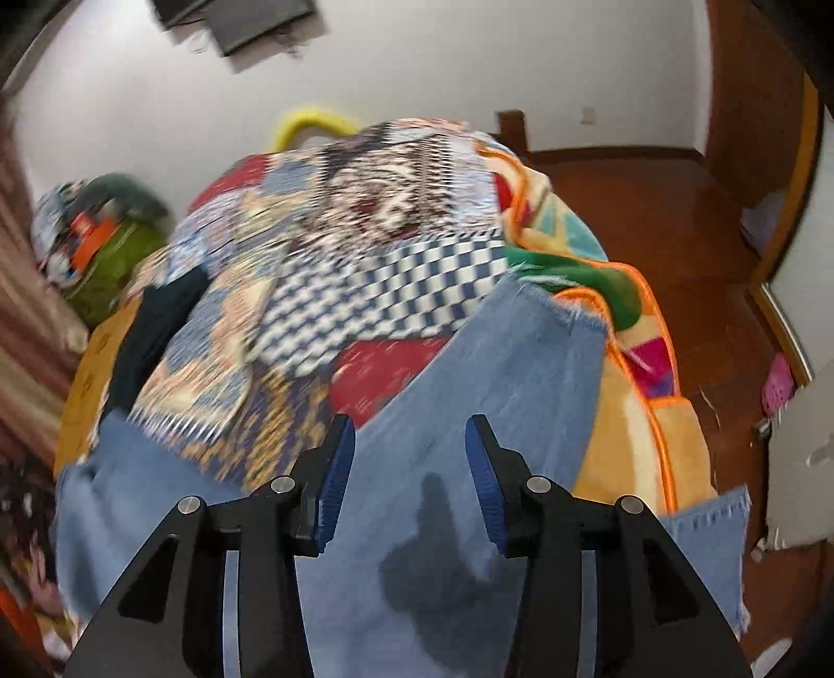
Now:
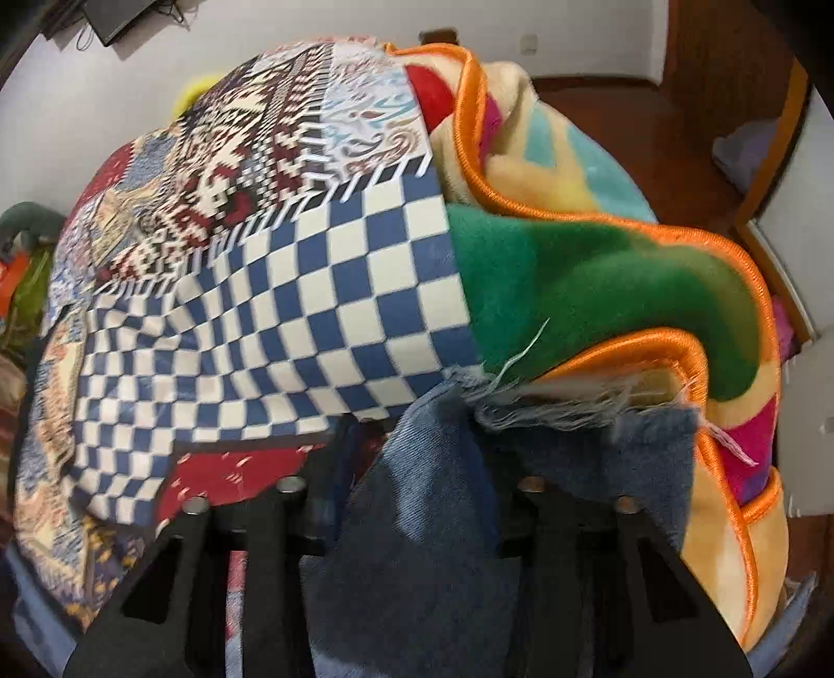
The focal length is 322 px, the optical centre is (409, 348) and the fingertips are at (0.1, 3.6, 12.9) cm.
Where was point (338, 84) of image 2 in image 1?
[457, 175]
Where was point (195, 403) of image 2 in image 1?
[364, 319]
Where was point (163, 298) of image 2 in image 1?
[345, 266]
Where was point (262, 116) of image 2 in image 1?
[417, 184]
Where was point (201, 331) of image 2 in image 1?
[374, 286]
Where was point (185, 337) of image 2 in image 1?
[362, 287]
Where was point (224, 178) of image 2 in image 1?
[397, 215]
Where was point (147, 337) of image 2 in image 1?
[332, 284]
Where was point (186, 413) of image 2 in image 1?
[356, 324]
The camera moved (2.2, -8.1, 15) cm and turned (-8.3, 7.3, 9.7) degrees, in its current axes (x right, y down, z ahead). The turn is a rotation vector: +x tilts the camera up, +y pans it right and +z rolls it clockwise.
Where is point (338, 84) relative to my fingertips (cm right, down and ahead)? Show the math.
Match in image 1: (457, 175)
Lens distortion: too large to triangulate
Depth ≈ 13.6 cm
Right of the camera ≈ -4.1 cm
Down from the camera ≈ -15.2 cm
From the fingertips = (right, down, depth) - fingertips = (-4.1, -15.2, 13.6) - (0.1, 3.6, 12.9) = (-4.2, -18.8, 0.7) cm
Would closing now pinch that exact spot? no
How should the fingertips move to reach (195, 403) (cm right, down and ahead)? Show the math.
Match in image 1: (364, 319)
Lens distortion: too large to triangulate
Depth ≈ 13.9 cm
Right of the camera ≈ -11.1 cm
Down from the camera ≈ 2.9 cm
From the fingertips = (right, down, depth) - fingertips = (-11.1, 2.9, 13.9) - (0.1, 3.6, 12.9) = (-11.2, -0.7, 1.0) cm
Would closing now pinch that exact spot? no
